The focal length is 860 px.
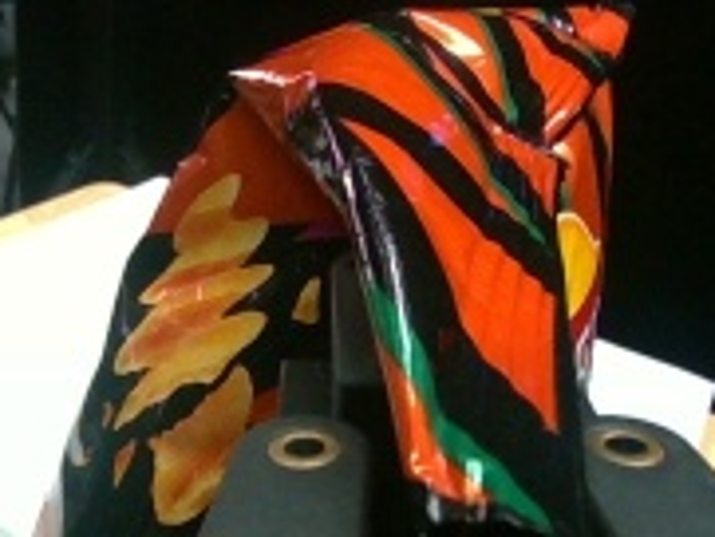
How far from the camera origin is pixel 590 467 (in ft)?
0.251

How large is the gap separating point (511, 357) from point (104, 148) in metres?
1.683

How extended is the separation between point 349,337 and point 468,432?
0.023 meters

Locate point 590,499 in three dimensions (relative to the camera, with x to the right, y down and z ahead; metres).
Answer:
(0.020, 0.020, 0.073)

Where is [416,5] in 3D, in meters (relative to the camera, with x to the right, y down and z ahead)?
(0.095, -0.424, 1.396)

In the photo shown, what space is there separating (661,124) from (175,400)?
1.297 metres

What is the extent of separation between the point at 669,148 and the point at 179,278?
128.9cm

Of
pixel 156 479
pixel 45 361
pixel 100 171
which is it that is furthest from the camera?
pixel 100 171

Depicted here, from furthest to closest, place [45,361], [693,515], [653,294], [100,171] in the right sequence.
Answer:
1. [100,171]
2. [653,294]
3. [45,361]
4. [693,515]

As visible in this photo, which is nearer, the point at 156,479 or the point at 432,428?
the point at 432,428

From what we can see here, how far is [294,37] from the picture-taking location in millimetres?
1513

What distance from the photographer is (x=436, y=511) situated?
6.9cm

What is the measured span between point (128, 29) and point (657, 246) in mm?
1009

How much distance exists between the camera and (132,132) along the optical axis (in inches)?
66.74

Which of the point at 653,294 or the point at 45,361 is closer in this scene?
the point at 45,361

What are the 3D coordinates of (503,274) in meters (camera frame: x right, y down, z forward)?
(0.014, 0.001, 0.082)

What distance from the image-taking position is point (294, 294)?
0.107 m

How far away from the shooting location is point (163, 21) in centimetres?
161.4

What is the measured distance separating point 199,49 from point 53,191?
40.9cm

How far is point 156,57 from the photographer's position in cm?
164.9

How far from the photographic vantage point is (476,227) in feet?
0.277

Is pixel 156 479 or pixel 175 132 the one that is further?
pixel 175 132

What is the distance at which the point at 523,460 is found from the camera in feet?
0.235
